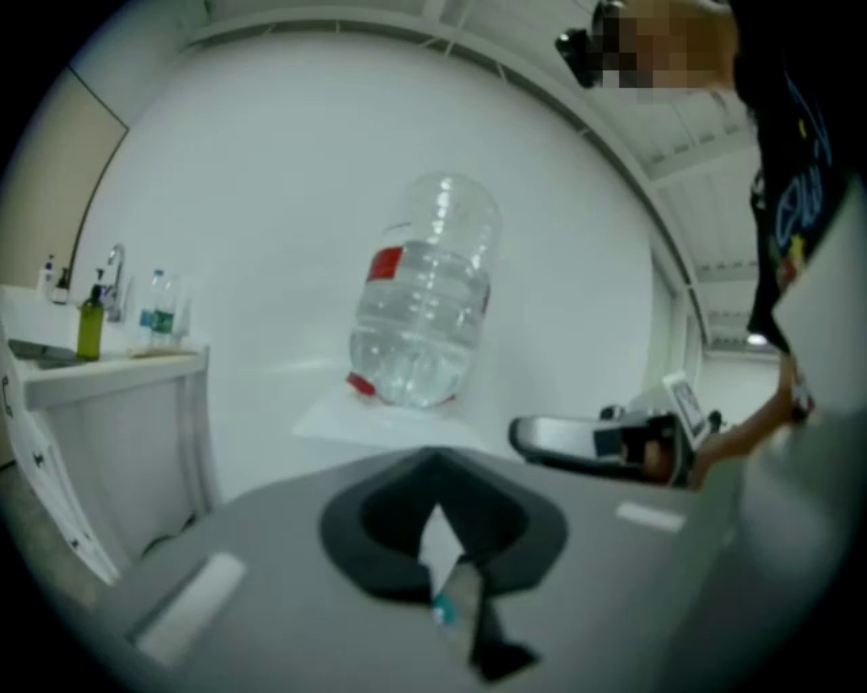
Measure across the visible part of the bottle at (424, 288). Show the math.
True size ≈ 21.1 cm
Opposite edges: (368, 275), (486, 304)
Apparent size = √((486 − 368)² + (304 − 275)²) = 122 px
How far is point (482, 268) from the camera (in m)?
0.352
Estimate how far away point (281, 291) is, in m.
0.471
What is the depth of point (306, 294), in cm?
49.3
